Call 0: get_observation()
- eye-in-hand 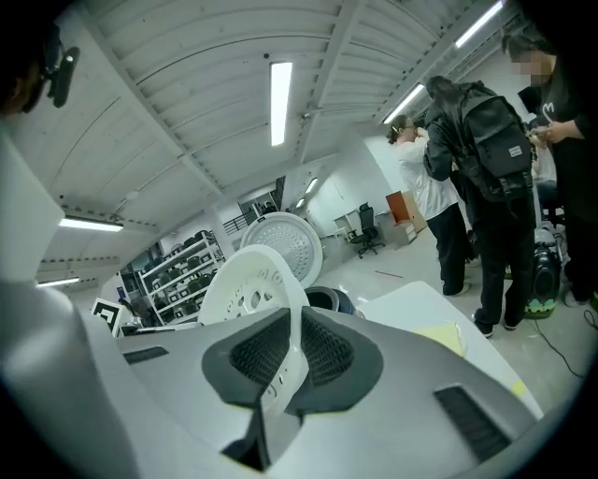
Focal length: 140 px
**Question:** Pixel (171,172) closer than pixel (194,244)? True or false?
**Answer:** true

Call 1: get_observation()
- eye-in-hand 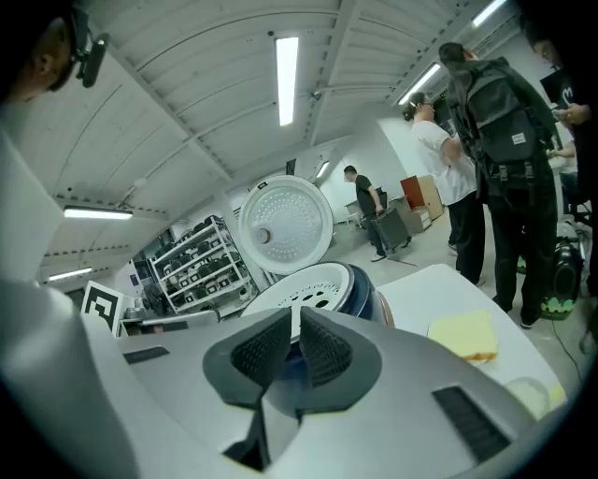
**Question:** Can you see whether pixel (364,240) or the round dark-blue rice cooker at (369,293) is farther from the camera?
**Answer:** pixel (364,240)

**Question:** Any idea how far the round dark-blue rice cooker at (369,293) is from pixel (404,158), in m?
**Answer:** 3.30 m

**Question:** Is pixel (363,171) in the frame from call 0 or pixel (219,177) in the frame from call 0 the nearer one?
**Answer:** pixel (219,177) in the frame from call 0

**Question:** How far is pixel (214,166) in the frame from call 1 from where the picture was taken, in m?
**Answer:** 2.20 m

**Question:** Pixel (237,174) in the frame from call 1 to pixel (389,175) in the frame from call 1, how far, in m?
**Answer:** 3.44 m

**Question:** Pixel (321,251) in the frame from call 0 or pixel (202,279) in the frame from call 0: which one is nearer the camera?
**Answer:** pixel (321,251) in the frame from call 0

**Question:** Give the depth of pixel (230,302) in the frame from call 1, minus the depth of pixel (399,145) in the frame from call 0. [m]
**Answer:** 2.04 m

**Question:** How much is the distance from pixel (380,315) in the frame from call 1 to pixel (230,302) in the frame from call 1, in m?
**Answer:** 3.47 m

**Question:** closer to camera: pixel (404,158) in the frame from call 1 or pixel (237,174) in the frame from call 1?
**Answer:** pixel (404,158) in the frame from call 1

